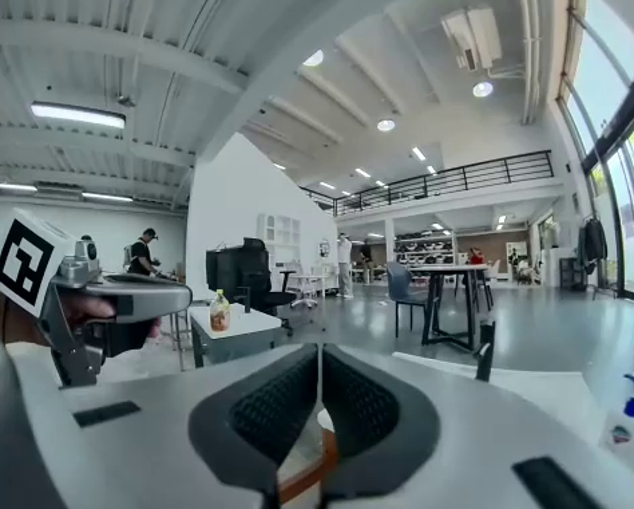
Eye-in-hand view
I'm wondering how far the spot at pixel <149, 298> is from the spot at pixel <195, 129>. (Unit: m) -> 3.140 m
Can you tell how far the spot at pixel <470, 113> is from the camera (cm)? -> 435.7 cm
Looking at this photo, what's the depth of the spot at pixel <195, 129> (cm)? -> 227.4 cm
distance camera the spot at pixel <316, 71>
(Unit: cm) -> 449.5 cm
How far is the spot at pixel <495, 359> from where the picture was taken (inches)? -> 47.3 in
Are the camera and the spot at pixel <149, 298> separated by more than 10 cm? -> yes
